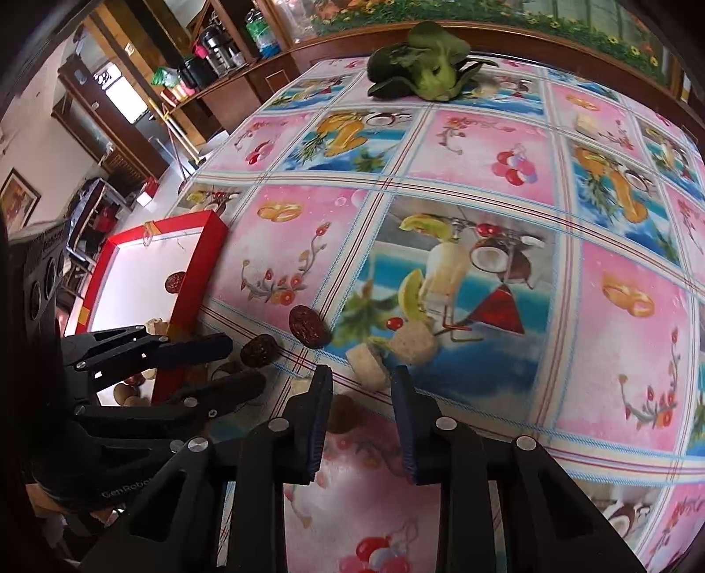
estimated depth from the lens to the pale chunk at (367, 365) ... 5.1 in
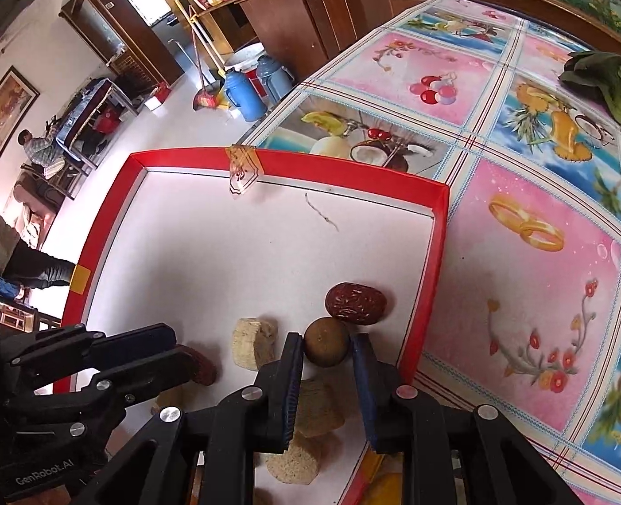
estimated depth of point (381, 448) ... 2.4 in
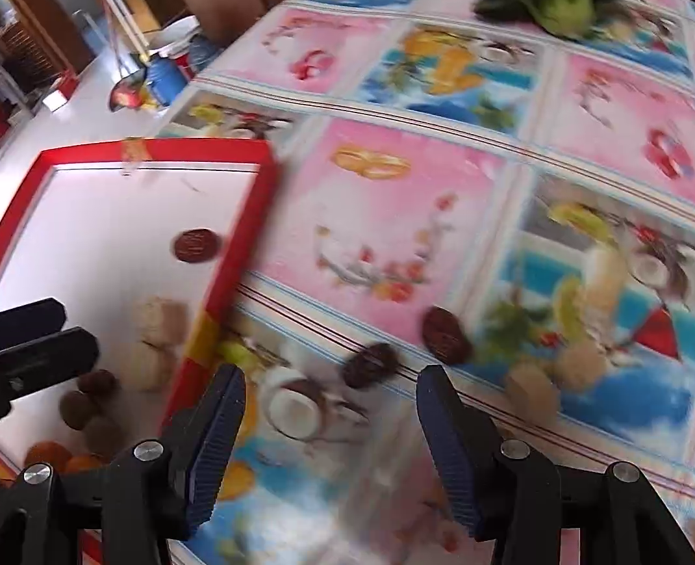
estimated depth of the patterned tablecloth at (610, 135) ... 8.3 in
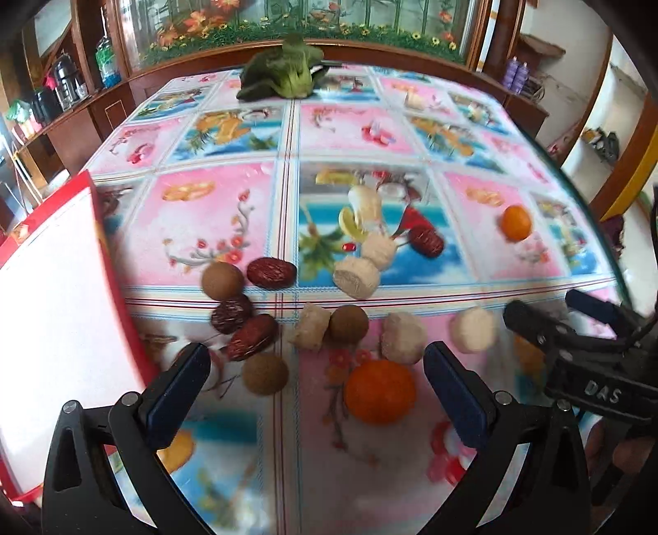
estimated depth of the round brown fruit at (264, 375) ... 4.3 in
